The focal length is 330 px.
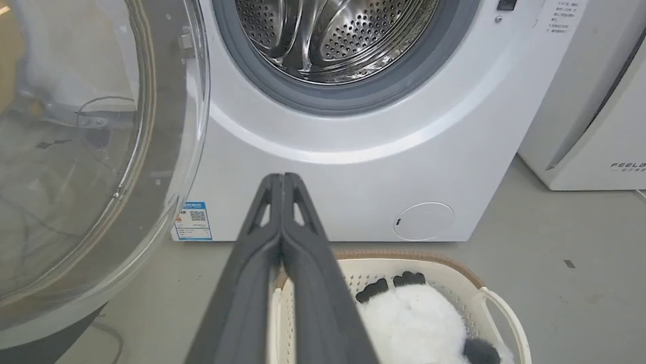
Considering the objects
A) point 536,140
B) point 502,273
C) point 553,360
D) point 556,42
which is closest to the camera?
point 556,42

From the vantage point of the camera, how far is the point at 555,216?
2.747ft

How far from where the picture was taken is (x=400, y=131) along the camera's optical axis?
21.19 inches

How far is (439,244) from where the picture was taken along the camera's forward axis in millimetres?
741

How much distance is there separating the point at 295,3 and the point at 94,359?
0.797 meters

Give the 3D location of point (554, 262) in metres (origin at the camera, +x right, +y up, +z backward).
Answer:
(0.482, -0.167, -0.733)

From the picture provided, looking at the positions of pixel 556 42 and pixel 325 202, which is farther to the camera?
pixel 325 202

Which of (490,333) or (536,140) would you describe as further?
(536,140)

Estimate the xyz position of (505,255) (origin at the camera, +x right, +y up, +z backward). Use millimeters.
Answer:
(382, -155, -738)

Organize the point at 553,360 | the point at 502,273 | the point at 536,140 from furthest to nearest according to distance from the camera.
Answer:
the point at 536,140 → the point at 502,273 → the point at 553,360

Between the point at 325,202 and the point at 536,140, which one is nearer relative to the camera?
the point at 325,202

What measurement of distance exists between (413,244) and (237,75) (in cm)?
50.4

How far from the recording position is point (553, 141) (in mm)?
866

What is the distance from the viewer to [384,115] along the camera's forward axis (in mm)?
518

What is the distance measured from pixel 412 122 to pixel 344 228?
9.76 inches

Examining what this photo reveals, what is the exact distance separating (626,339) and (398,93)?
1.957 ft

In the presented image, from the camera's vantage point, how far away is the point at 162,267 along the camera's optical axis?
63.7 cm

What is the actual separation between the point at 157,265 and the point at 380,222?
0.450 m

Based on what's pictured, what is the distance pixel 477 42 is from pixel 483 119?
0.380ft

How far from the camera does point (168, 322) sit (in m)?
0.559

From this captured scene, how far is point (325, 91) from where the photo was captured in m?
0.504

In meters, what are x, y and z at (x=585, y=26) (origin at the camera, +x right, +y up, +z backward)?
(0.575, 0.340, -0.731)

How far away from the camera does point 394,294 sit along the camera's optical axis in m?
0.502
